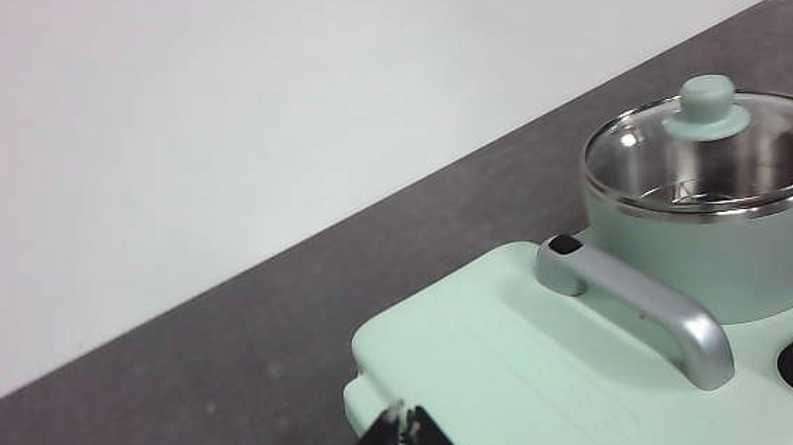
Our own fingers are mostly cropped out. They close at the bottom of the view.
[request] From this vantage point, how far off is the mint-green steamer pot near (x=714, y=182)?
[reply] Roughly 18.1 inches.
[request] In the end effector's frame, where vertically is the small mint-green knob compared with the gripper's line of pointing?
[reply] Up: 0.9 inches.
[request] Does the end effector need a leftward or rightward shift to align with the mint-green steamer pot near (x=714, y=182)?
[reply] Right.
